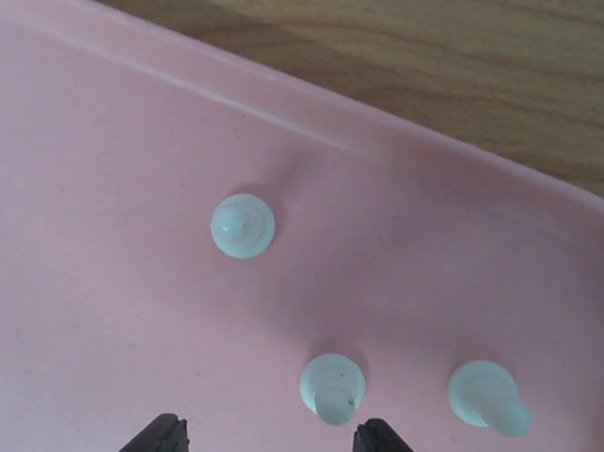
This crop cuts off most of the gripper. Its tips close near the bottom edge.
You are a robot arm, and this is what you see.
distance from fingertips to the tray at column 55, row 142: 9.6 cm.
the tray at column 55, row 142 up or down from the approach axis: Up.
